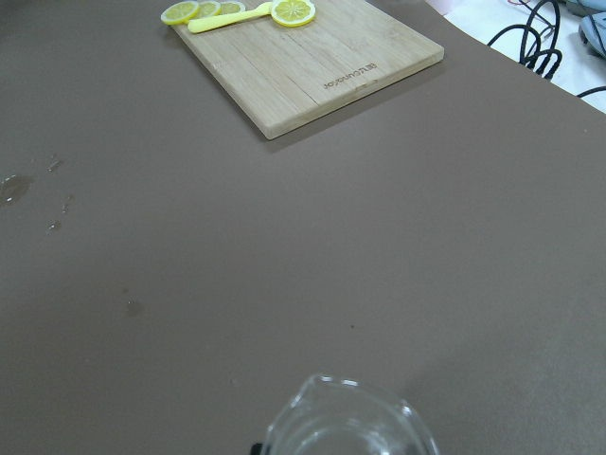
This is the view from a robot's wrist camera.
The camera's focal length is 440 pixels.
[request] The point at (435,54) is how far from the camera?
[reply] 20.1 inches
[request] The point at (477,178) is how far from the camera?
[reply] 16.1 inches
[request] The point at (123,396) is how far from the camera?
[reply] 12.3 inches
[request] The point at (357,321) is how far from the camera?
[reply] 13.1 inches
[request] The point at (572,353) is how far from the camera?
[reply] 11.9 inches
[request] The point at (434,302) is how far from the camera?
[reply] 13.2 inches
